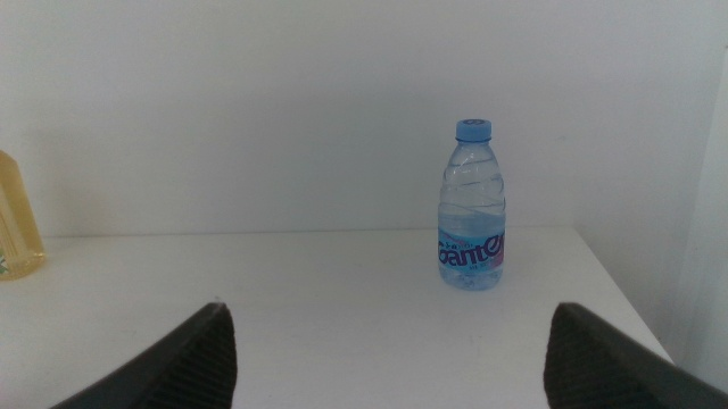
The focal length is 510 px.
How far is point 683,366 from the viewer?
0.653 metres

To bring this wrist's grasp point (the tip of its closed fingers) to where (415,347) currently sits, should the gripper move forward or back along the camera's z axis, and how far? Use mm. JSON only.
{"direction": "forward", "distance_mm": 315}

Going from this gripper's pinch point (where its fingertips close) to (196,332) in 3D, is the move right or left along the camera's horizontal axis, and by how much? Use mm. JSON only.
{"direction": "left", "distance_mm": 39}

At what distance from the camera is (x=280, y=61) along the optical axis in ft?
1.899

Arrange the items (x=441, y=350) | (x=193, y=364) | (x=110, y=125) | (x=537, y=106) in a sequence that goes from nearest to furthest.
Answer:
(x=193, y=364) < (x=441, y=350) < (x=537, y=106) < (x=110, y=125)

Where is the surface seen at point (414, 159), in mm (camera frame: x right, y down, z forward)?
(60, -54, 615)

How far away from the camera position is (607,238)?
0.639 metres

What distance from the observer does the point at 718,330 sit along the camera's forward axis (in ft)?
1.903

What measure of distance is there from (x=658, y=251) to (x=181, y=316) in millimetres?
561

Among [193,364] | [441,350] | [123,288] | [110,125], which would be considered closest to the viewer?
[193,364]

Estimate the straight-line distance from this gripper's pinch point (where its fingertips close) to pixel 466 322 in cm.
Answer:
36.4

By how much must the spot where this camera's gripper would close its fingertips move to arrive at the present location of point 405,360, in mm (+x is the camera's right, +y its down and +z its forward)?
(27, 96, 300)

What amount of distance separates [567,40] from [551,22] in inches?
1.04

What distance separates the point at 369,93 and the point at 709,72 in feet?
1.208

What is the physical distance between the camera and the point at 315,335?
45.4 cm

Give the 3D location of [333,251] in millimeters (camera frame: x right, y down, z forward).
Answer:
(-36, 56, 603)

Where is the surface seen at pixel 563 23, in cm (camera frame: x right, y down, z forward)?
(21.0, -19.1, 54.6)

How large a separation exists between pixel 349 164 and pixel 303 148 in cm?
5.9

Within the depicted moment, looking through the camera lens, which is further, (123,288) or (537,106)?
(537,106)

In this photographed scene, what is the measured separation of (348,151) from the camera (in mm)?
616

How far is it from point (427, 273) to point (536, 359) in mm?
160

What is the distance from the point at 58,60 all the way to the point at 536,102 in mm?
548

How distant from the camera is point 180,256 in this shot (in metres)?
0.608

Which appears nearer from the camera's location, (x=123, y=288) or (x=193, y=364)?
(x=193, y=364)

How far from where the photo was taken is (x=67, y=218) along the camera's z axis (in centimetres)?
68.1

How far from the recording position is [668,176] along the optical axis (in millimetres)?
604

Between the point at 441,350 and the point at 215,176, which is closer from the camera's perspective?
the point at 441,350
